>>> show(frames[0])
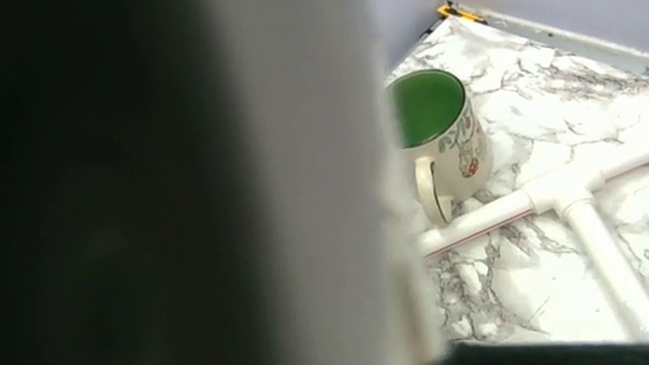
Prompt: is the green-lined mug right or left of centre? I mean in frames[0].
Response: right

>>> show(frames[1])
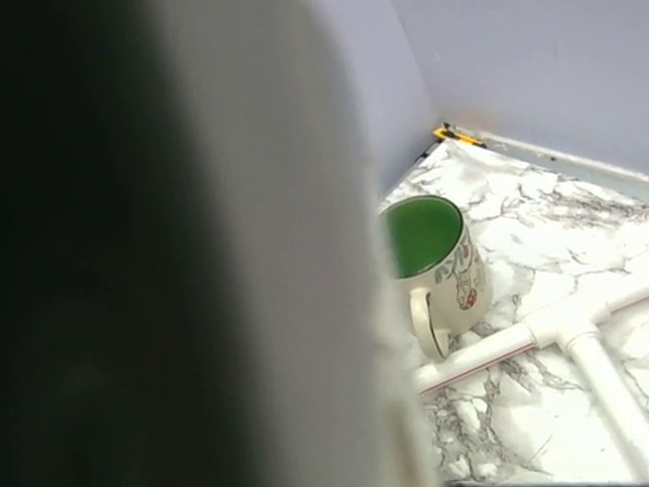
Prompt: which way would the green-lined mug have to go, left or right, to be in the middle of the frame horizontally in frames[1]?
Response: left

